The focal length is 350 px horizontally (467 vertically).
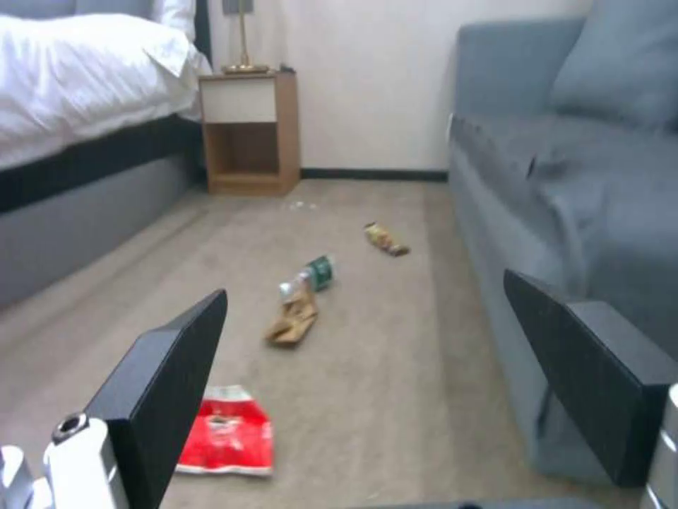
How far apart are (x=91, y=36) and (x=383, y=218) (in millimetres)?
1140

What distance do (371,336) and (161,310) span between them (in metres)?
0.550

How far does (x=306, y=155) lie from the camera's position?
78.12 inches

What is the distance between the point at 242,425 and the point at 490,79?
152.5 centimetres

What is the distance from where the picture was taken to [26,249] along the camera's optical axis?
0.960m

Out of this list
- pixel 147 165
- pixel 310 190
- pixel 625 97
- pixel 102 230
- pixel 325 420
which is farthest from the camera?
pixel 310 190

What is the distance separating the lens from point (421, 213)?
4.853 feet

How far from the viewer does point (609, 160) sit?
579 mm

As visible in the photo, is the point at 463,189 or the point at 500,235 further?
the point at 463,189

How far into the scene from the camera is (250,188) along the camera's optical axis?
1755 mm

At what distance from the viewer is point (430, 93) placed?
178.1 centimetres

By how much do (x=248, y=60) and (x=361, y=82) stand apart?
576mm

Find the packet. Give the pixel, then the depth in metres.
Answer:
(226, 432), 0.530 metres

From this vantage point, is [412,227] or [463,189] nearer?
[463,189]

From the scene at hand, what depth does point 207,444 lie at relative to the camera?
0.523 m

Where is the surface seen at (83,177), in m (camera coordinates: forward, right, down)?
(1.138, -0.844, -0.182)

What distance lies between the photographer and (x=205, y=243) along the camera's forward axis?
4.180 ft

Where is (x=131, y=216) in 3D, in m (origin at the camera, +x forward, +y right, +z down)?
(1.333, -0.802, -0.097)
